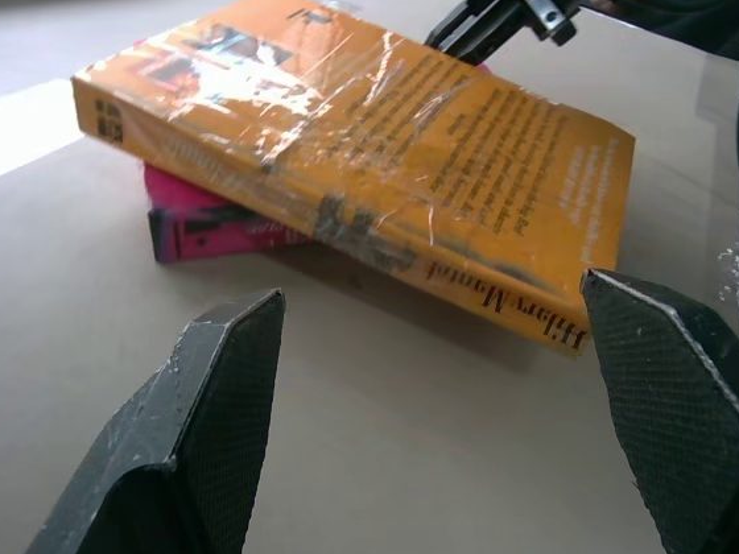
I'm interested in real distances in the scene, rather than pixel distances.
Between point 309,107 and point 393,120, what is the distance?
0.036 m

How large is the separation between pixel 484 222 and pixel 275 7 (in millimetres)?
177

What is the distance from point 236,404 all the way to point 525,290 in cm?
12.0

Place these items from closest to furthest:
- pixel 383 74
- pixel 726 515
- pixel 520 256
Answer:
pixel 726 515
pixel 520 256
pixel 383 74

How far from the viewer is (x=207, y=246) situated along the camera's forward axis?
0.675 ft

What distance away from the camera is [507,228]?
0.189 meters

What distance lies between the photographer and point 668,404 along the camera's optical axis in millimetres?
71

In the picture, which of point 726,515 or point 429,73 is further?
point 429,73

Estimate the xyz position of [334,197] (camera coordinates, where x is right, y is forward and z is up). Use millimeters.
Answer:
(-12, 183, 28)

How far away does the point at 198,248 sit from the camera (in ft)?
0.674

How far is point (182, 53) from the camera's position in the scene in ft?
0.741

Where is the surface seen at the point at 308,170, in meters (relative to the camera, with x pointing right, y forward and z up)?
(-0.022, 0.190, 0.039)

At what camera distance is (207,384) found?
0.066 metres

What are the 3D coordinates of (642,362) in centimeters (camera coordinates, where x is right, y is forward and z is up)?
(4.2, 7.8, -1.3)

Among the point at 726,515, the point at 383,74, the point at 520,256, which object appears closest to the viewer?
the point at 726,515

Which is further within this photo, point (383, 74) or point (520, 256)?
point (383, 74)

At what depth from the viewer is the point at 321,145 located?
0.202m

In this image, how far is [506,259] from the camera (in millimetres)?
178

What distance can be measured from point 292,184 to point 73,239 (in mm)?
92

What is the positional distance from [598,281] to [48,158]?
0.239m

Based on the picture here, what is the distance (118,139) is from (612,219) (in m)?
0.199

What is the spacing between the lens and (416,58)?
0.264 m

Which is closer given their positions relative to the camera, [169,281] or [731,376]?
[731,376]
